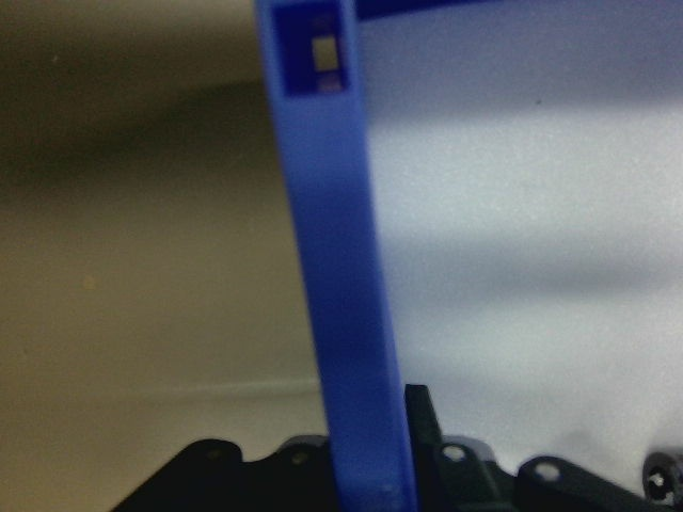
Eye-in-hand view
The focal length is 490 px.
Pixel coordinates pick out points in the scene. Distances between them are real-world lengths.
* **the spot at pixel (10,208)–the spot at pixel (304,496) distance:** 0.18 metres
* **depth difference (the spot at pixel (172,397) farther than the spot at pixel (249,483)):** 0.14 metres
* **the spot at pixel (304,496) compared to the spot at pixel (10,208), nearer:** the spot at pixel (304,496)
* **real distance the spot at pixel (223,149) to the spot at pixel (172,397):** 0.13 metres
